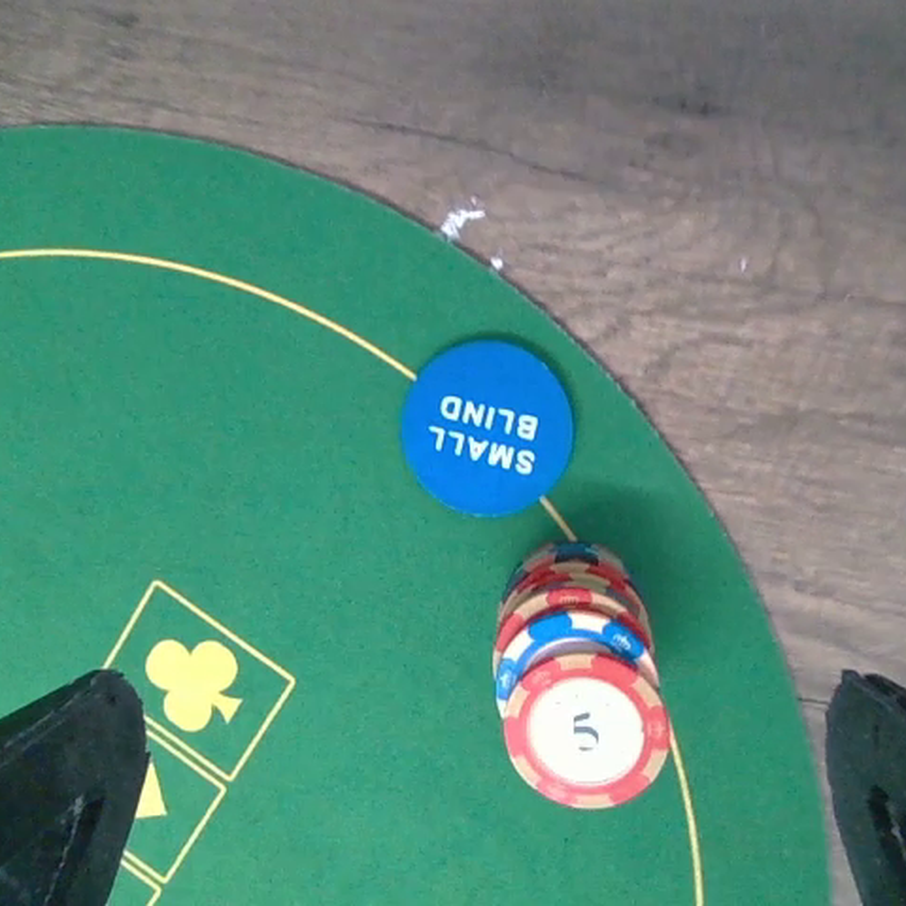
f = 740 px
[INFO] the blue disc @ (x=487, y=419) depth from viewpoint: 8.2 inches.
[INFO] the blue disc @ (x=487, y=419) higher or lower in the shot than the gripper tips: Higher.
